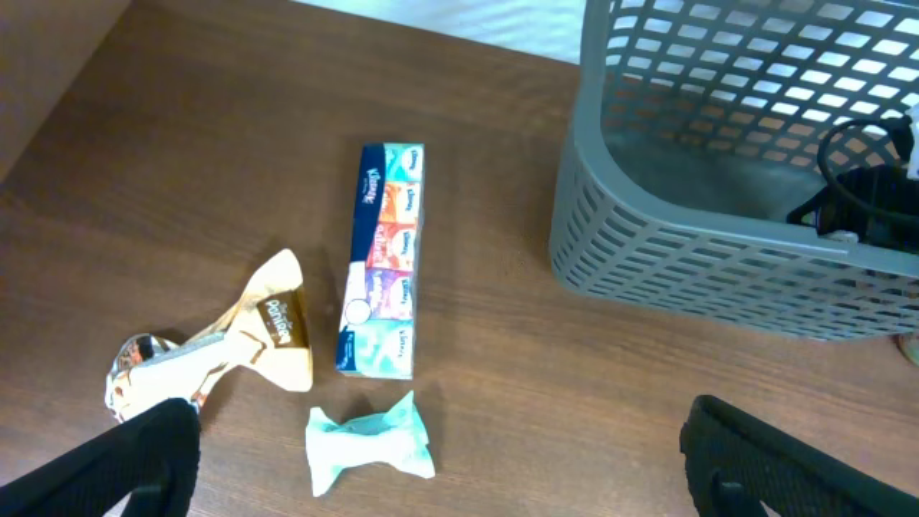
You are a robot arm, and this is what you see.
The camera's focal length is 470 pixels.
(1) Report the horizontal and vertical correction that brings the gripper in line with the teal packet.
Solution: Left 3.3 in, then down 10.6 in.
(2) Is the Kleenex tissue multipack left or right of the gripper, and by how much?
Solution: Left 3.3 in.
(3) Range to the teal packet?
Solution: 16.9 in.
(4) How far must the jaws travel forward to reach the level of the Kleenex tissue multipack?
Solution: 14.7 in.
